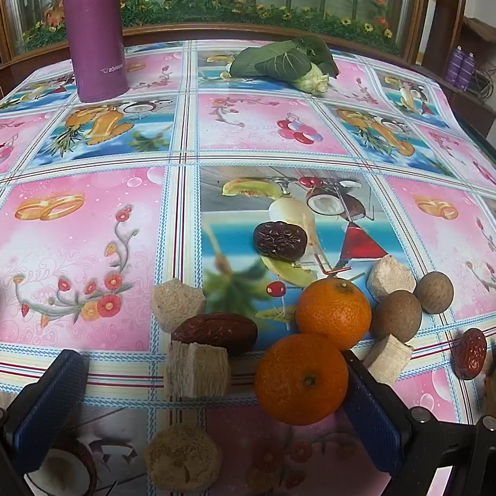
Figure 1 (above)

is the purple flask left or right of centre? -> left
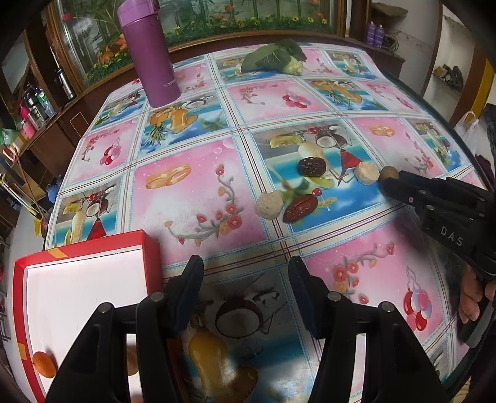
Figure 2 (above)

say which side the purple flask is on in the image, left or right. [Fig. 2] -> left
